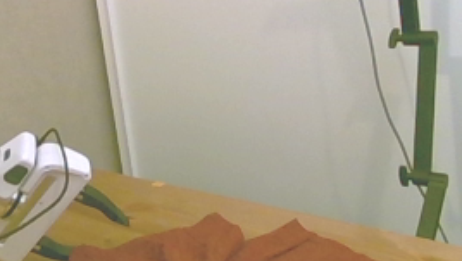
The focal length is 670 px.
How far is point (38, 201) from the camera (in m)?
0.912
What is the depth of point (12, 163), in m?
0.869
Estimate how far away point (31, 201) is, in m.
0.914
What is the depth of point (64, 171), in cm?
89.1
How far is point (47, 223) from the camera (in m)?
0.934
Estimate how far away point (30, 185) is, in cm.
88.4
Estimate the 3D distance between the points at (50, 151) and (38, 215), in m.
0.100
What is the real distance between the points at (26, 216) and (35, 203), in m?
0.027
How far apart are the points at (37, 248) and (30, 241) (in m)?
0.024
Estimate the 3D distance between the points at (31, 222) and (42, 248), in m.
0.058
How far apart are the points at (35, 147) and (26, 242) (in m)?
0.156
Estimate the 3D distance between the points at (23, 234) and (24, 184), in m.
0.097
